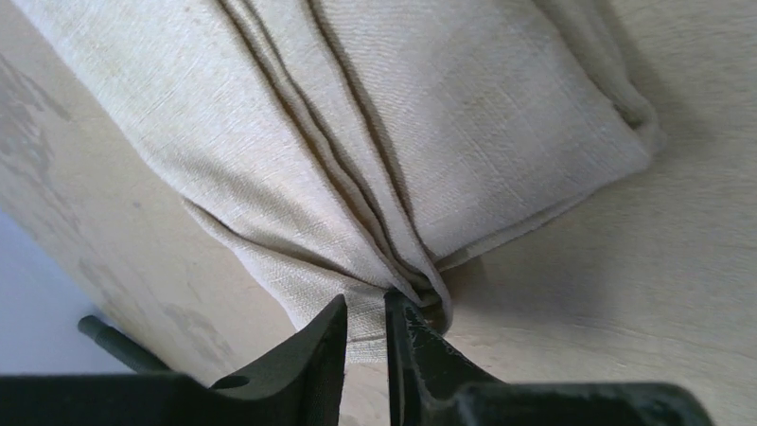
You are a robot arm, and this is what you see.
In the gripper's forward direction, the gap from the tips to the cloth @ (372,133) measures 0.009 m.
